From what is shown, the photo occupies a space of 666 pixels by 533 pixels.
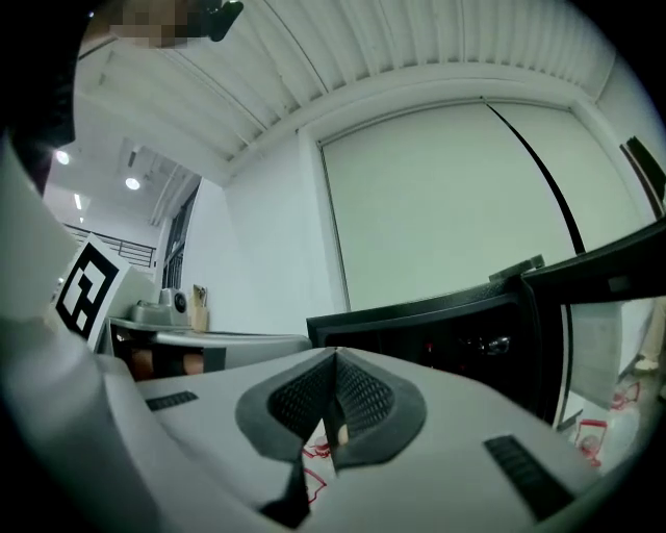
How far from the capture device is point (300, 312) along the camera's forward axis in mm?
875

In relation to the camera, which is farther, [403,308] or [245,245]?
[245,245]

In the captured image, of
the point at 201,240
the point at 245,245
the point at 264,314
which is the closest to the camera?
the point at 264,314

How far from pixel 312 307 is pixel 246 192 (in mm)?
1368

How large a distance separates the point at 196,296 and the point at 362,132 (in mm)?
2269

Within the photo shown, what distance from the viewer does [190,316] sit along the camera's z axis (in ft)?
3.977

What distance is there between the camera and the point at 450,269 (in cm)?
77.9

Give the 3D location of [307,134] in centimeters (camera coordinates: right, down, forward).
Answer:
(-24.8, -121.3, 118.0)

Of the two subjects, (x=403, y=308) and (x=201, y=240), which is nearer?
(x=403, y=308)

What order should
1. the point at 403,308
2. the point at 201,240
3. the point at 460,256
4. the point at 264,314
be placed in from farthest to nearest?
1. the point at 201,240
2. the point at 264,314
3. the point at 460,256
4. the point at 403,308

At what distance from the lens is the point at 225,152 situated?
1418 millimetres

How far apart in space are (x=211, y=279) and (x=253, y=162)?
135.8 cm

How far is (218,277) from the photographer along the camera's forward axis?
4.310 ft

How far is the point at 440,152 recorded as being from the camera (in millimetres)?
899

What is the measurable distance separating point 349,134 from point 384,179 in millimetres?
709

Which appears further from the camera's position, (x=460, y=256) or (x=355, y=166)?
(x=355, y=166)

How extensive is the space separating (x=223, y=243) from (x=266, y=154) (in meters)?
1.043

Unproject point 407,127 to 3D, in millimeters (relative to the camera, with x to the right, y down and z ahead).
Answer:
(642, -1230, 1037)

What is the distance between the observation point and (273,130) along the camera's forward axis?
1.282 metres

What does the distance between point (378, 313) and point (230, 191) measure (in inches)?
82.38

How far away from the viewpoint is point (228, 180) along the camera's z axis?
163.9cm

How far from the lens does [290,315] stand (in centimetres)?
89.9

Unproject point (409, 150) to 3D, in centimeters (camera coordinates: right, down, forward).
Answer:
(58.7, -91.3, 99.4)
